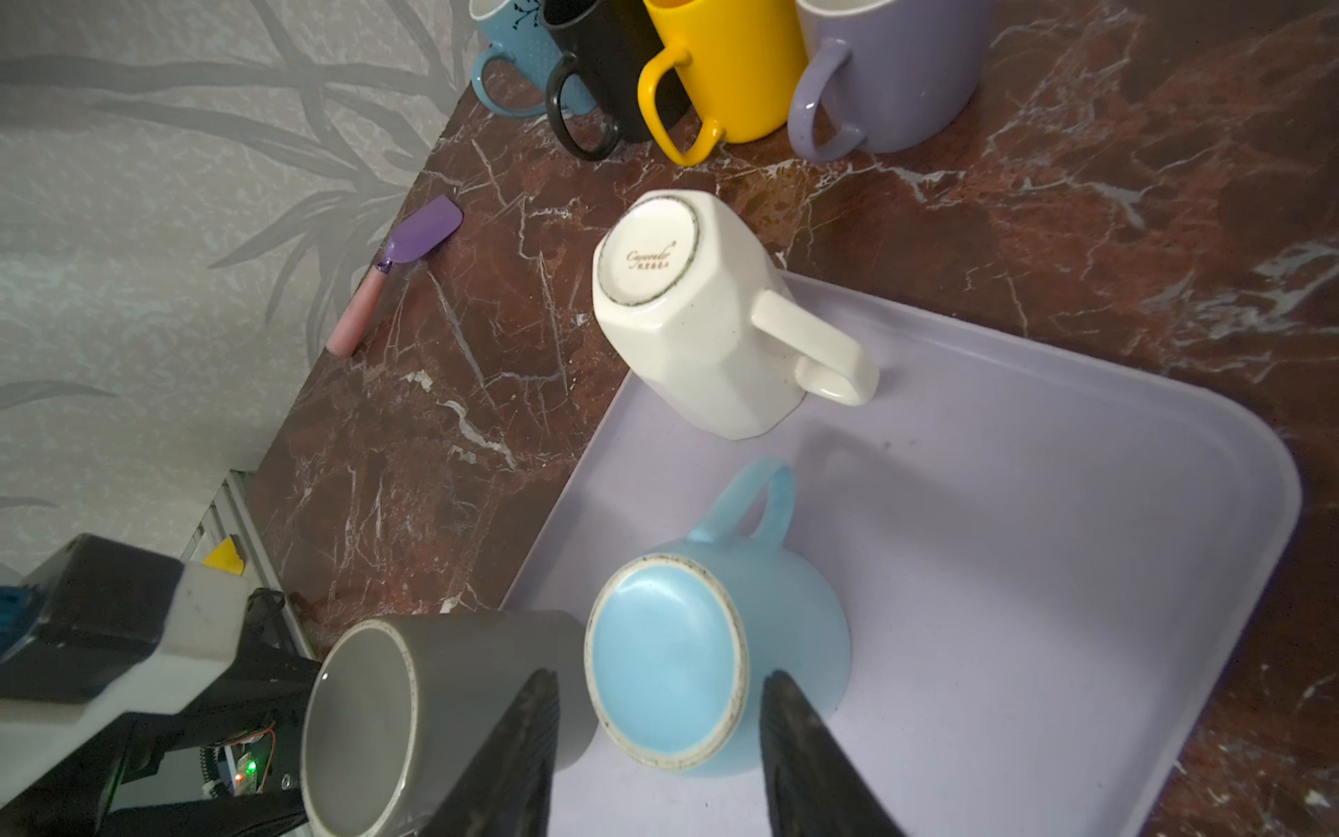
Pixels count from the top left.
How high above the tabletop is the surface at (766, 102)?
2.9 centimetres.

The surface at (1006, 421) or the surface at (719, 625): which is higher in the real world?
The surface at (719, 625).

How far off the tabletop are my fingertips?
15.5 centimetres.

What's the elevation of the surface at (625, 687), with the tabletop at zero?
10.5 centimetres.

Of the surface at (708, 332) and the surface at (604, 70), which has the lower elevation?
The surface at (604, 70).

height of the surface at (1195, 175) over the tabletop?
0.0 centimetres.

